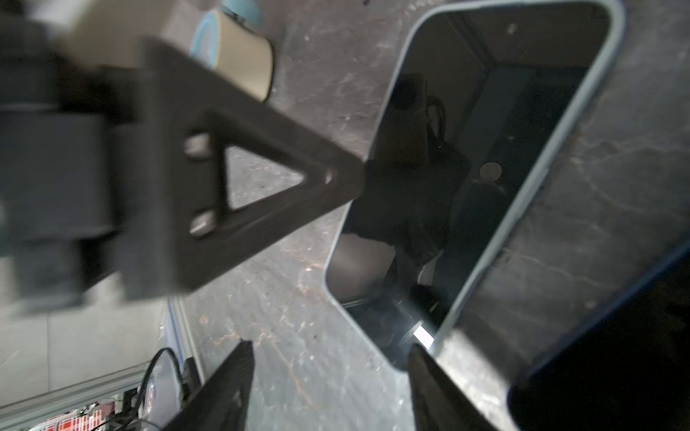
1. Tell me if the surface at x=229, y=399 is nearer to the camera than 20 centimeters.
Yes.
2. Range to the surface at x=488, y=356, in cm?
9.7 centimeters.
3. What's the spatial distance between the surface at x=229, y=399 and the surface at x=452, y=207, in cm?
10.6 centimeters.
4. Between the surface at x=452, y=207 and the surface at x=327, y=245, which is nearer the lens?
The surface at x=452, y=207.
5. What depth would a depth sensor at the camera report for the surface at x=120, y=376, in cm?
54.7 centimeters.
6. For this image, determine the depth of the surface at x=318, y=395. Give it in cm.
17.0 centimeters.
7. I want to know how far the surface at x=339, y=391 is from the camera. Give it in cm.
15.5 centimeters.
8. How far off is the surface at x=339, y=391 from the surface at x=327, y=245, in cm?
8.7 centimeters.
